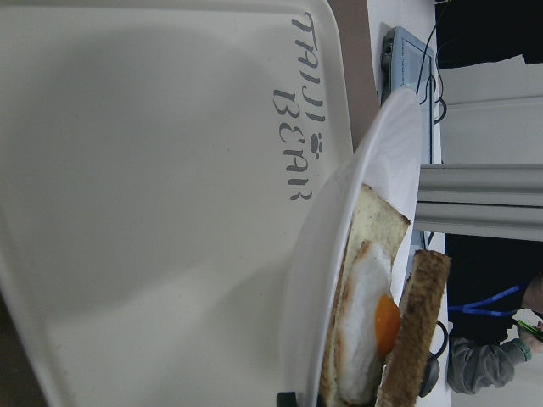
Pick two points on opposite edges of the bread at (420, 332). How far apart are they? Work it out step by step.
Physical span ≈ 1.2 cm
Endpoints: (399, 327), (432, 336)
Apparent span = √((432 - 399)² + (336 - 327)²) = 34 px
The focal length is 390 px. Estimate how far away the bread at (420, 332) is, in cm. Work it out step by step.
Depth = focal length · physical span / apparent span = 390 · 1.2 / 34 = 13.8 cm
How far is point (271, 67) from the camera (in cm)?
25.4
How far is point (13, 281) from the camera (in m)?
0.13
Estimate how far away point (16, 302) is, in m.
0.13
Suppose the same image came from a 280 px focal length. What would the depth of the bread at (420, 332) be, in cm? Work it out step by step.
Depth = focal length · physical span / apparent span = 280 · 1.2 / 34 = 9.9 cm
